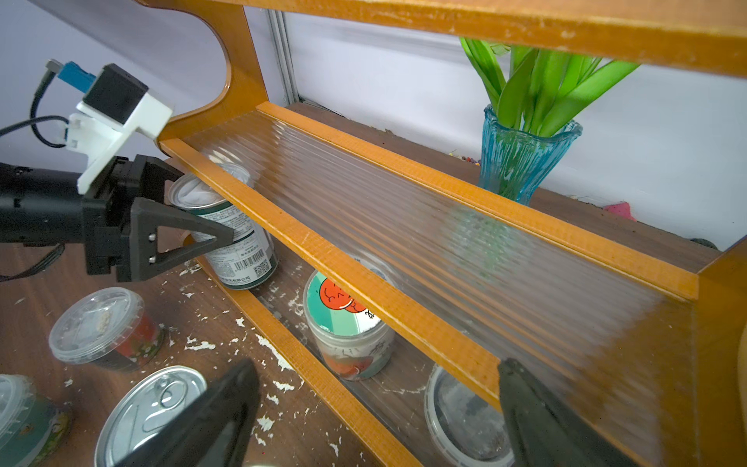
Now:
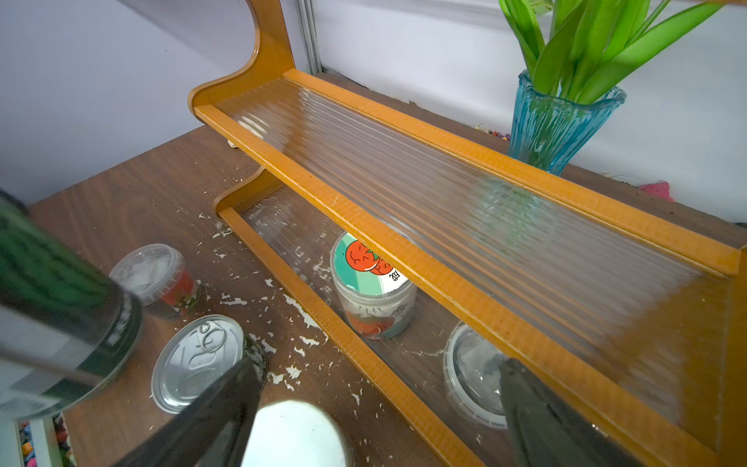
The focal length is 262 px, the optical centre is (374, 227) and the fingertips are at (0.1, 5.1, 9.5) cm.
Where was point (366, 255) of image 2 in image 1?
[341, 292]
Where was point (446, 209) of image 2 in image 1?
[420, 240]
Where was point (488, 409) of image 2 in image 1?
[472, 455]
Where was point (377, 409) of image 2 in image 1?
[358, 459]
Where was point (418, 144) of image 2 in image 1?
[391, 176]
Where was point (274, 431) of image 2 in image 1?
out of view
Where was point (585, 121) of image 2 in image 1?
[547, 152]
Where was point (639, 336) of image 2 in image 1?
[609, 367]
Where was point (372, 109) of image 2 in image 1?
[346, 141]
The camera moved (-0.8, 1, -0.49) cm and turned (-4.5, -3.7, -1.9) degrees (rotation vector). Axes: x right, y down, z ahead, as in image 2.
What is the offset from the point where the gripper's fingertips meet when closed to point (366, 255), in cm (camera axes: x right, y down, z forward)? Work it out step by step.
In image 1: (341, 292)
Lens distortion: small, but non-square pixels can throw off triangulation
Estimated depth: about 23.9 cm
Right of the camera: about -0.8 cm
Down from the camera: about 2.4 cm
Offset = (right, down, depth) - fingertips = (-0.8, 2.4, 23.9) - (0.1, 5.1, 9.5) = (-0.9, -2.7, 14.4) cm
Between the fingers? no
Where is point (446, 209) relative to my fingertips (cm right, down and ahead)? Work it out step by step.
In image 1: (420, 240)
Lens distortion: small, but non-square pixels can throw off triangulation
Estimated depth: about 20.3 cm
Right of the camera = (x - centre x) * depth / focal length = (446 - 374) * 20.3 / 262 = 5.6 cm
Down from the camera = (y - centre y) * depth / focal length = (209 - 227) * 20.3 / 262 = -1.4 cm
Offset = (right, down, depth) - fingertips = (5.6, -1.4, 20.3) - (0.1, 5.1, 9.5) = (5.5, -6.5, 10.8) cm
Between the fingers? no
